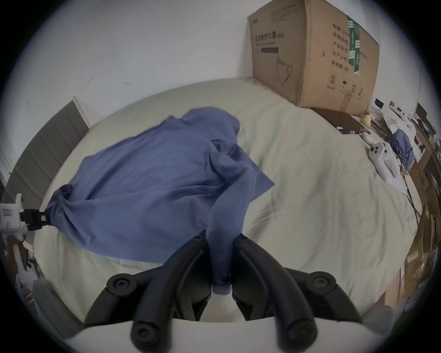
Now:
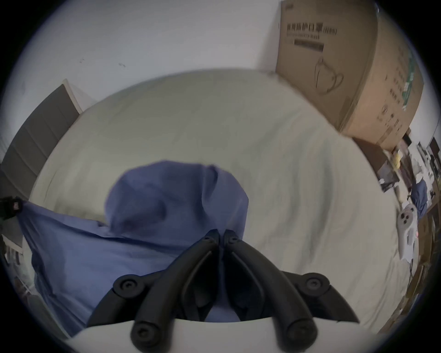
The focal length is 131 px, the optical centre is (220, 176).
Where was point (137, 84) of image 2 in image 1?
[142, 98]
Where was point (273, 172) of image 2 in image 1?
[241, 125]
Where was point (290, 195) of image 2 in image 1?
[251, 132]
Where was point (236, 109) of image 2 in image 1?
[220, 103]
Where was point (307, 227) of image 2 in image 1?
[264, 143]
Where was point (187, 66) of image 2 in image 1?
[182, 81]
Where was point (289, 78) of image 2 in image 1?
[262, 78]
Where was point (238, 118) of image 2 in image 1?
[221, 107]
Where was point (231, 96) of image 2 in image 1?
[217, 97]
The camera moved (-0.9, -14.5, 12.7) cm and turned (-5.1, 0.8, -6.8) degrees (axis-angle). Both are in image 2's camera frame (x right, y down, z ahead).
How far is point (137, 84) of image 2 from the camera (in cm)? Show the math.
Match in image 1: (142, 98)
Lens distortion: too large to triangulate
Depth ≈ 55.9 cm
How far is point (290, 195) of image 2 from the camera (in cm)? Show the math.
Match in image 1: (251, 132)
Lens distortion: too large to triangulate
Depth ≈ 15.4 cm
